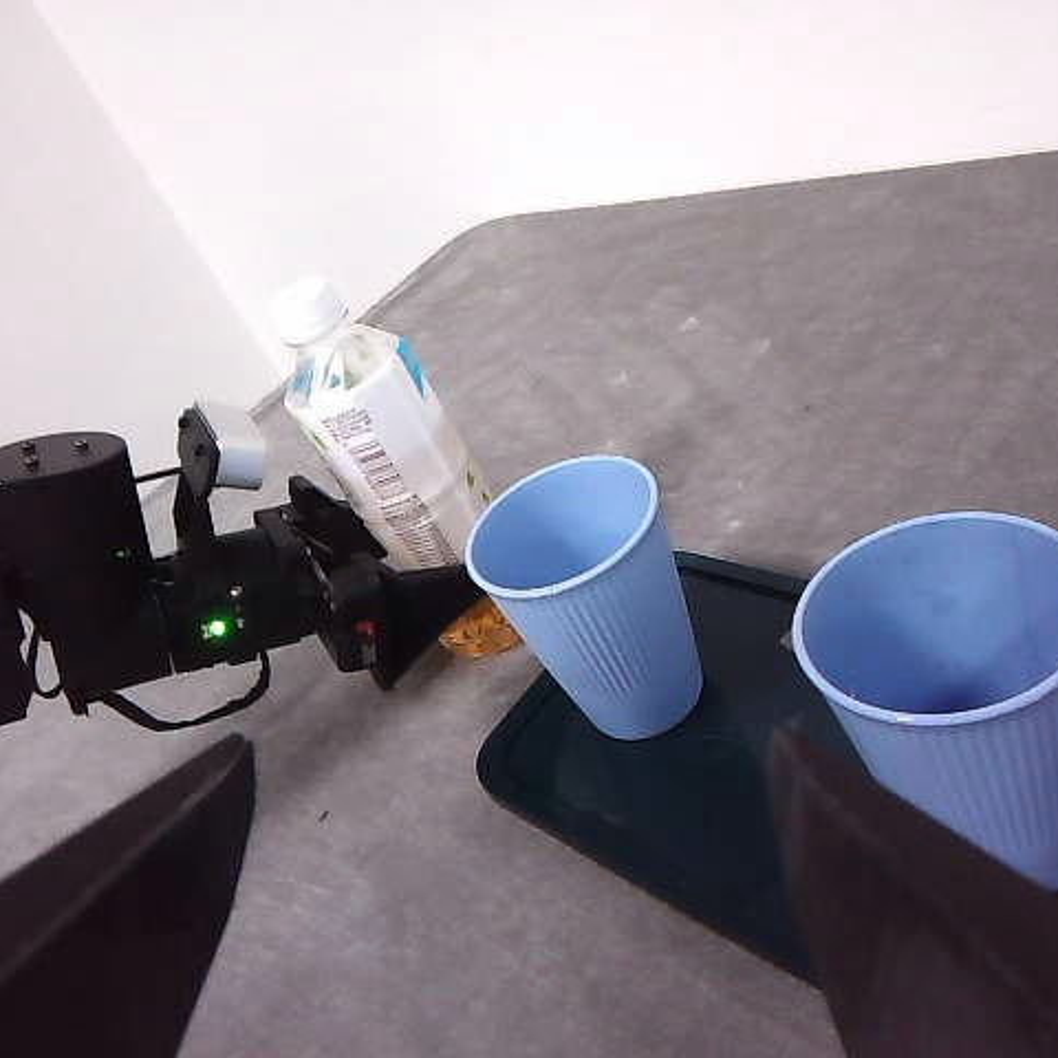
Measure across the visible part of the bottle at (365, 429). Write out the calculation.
Real size ≈ 5.5 cm
Edge pixels: (324, 457), (430, 386)
Apparent size = √((430 - 324)² + (457 - 386)²) = 128 px
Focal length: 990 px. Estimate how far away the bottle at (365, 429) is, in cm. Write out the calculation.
Depth = focal length × real size / apparent size = 990 × 5.5 / 128 = 42.5 cm
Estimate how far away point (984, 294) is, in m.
0.550
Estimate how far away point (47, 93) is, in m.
1.067
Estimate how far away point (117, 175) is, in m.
1.125
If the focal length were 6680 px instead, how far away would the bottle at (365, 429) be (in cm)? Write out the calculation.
Depth = focal length × real size / apparent size = 6680 × 5.5 / 128 = 287.0 cm
